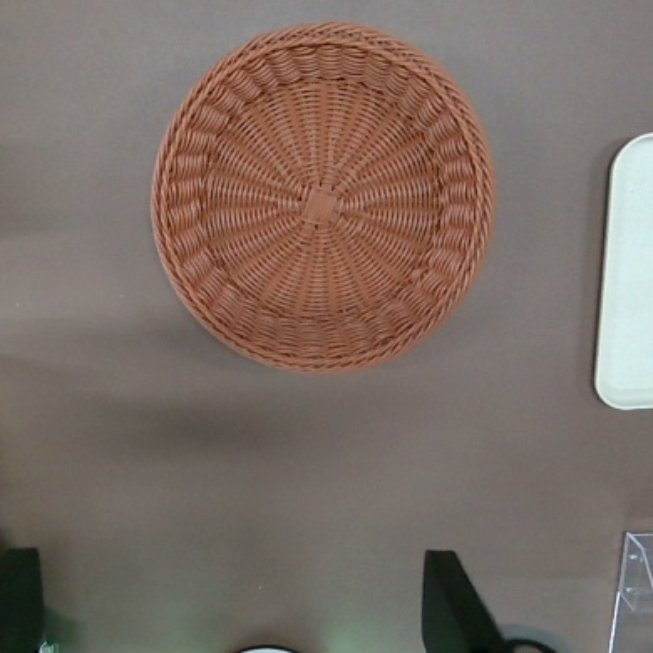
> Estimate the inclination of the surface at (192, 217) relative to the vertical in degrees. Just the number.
39
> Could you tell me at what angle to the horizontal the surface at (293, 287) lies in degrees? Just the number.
0
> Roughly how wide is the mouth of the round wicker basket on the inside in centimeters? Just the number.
28
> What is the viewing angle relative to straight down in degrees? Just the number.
14
